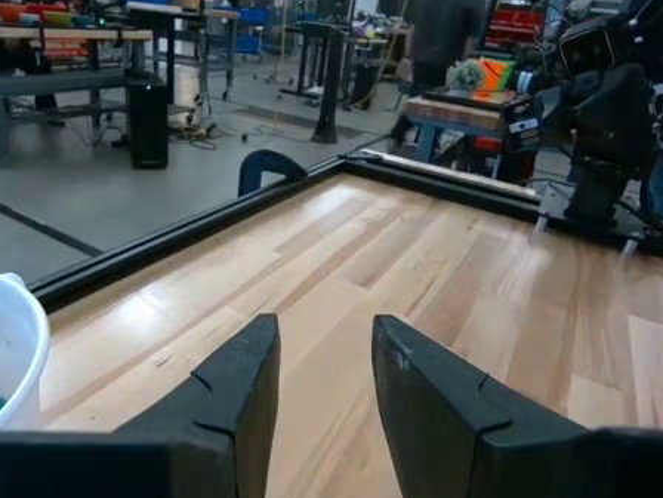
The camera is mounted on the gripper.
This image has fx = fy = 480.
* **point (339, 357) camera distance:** 14.4 in.
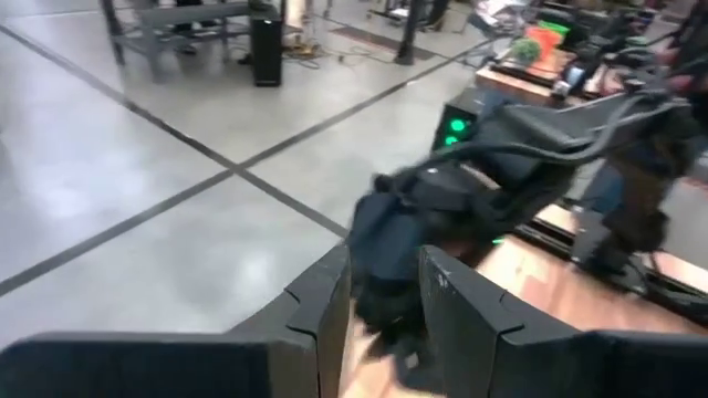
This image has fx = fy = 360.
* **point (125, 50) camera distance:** 137.3 in.
